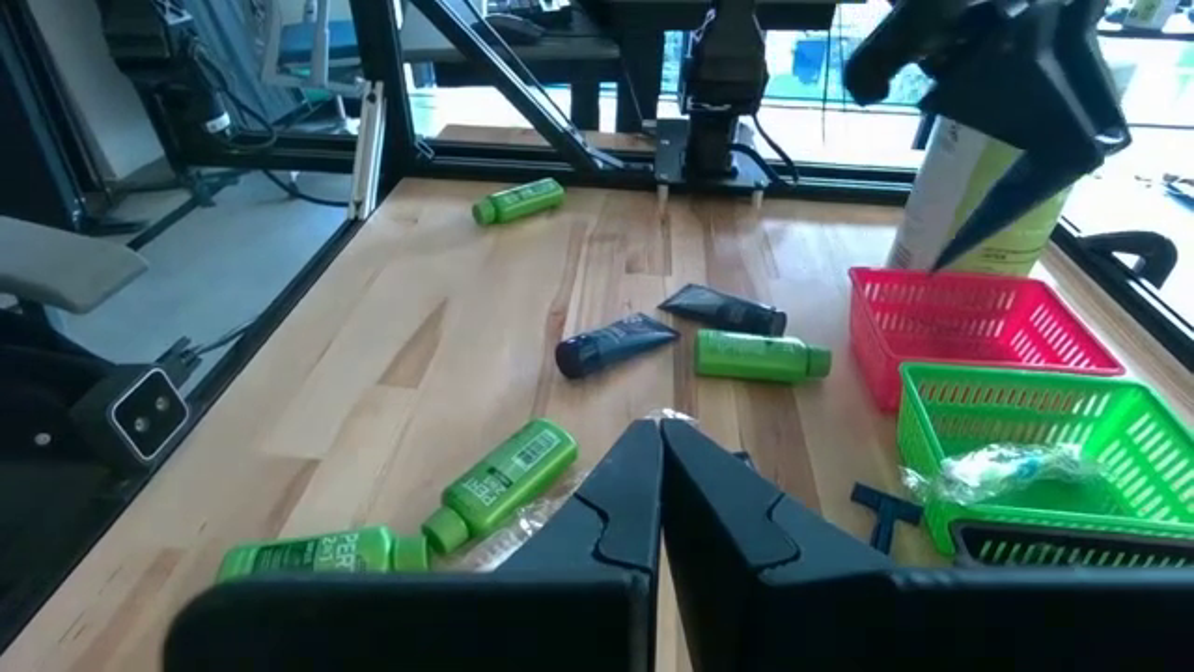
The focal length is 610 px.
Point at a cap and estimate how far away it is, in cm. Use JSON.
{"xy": [444, 529], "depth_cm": 31.4}
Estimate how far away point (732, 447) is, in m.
0.393
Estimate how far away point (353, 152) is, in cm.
69.8
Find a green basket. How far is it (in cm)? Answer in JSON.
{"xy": [972, 407], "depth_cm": 38.7}
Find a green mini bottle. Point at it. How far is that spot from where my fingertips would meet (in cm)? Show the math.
Where the fingertips would meet: pixel (667, 437), depth ≈ 10.9 cm
Green mini bottle: pixel (735, 355), depth ≈ 43.5 cm
Ahead = object depth − fingertip depth = 43.5 − 10.9 = 32.6 cm
Right of the fingertips ≈ 8.1 cm
Down from the fingertips ≈ -0.4 cm
Distance = √(ahead² + right² + down²) = √(32.6² + 8.1² + (-0.4)²) = 33.6 cm
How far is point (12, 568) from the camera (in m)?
0.307
